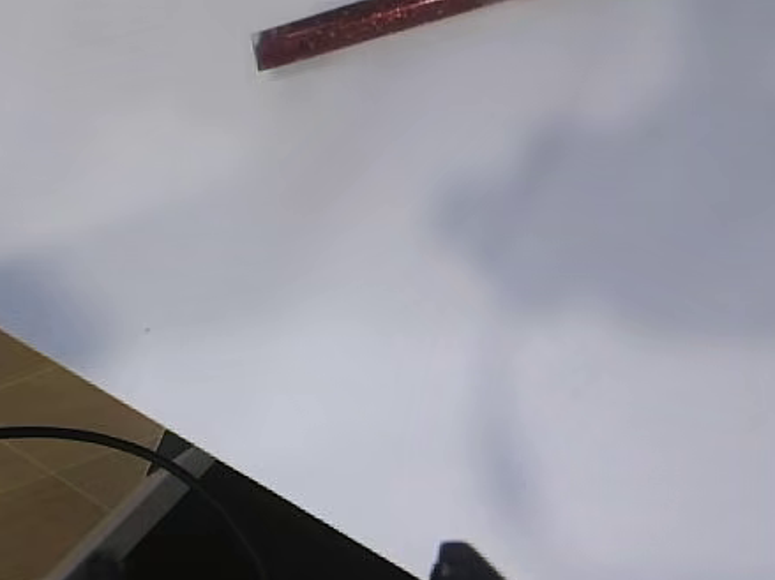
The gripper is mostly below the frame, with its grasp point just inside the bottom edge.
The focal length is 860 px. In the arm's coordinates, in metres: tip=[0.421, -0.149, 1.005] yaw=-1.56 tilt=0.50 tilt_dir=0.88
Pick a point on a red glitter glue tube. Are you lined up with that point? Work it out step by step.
Red glitter glue tube: pixel (357, 23)
Going straight down, the gripper lands at: (486, 395)
Gap right in the picture ≈ -0.051 m
Gap up in the picture ≈ 0.139 m
Picture right, in the arm's axes = (cos(yaw), sin(yaw)) = (cos(-1.56), sin(-1.56)) = (0.011, -1.000)
Picture up, in the arm's axes = (-sin(yaw), cos(yaw)) = (1.000, 0.011)
Move = gap right · picture right + gap up · picture up = -0.051 · (0.011, -1.000) + 0.139 · (1.000, 0.011) = (0.138, 0.053) m
New position = tip + move = (0.421, -0.149) + (0.138, 0.053) = (0.559, -0.096) m
Length of the move = √(0.138² + 0.053²) = 0.148 m
Lined up (within 0.02 m)? 0.148 ≥ 0.02, so no
